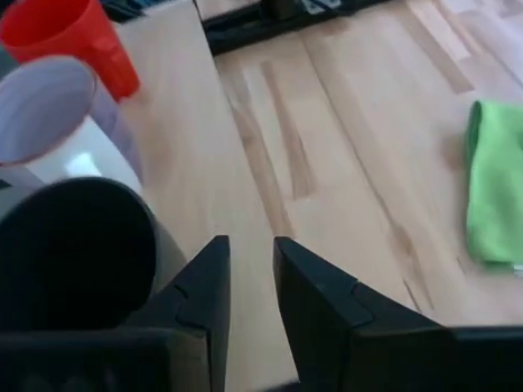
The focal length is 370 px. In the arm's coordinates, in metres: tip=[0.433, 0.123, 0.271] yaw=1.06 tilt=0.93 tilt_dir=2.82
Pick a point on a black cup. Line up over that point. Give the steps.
Black cup: at (60, 264)
Going straight down, the gripper lands at: (312, 357)
Error right in the picture ≈ -0.092 m
Error up in the picture ≈ 0.014 m
Picture right, in the arm's axes = (cos(yaw), sin(yaw)) = (cos(1.06), sin(1.06)) = (0.489, 0.872)
Picture up, in the arm's axes = (-sin(yaw), cos(yaw)) = (-0.872, 0.489)
Move = error right * picture right + error up * picture up = -0.092 * (0.489, 0.872) + 0.014 * (-0.872, 0.489) = (-0.057, -0.073) m
New position = tip + move = (0.433, 0.123) + (-0.057, -0.073) = (0.376, 0.050) m
Length of the move = sqrt((-0.057)^2 + (-0.073)^2) = 0.093 m
Already lined up (within 0.02 m)? 0.093 >= 0.02, so no
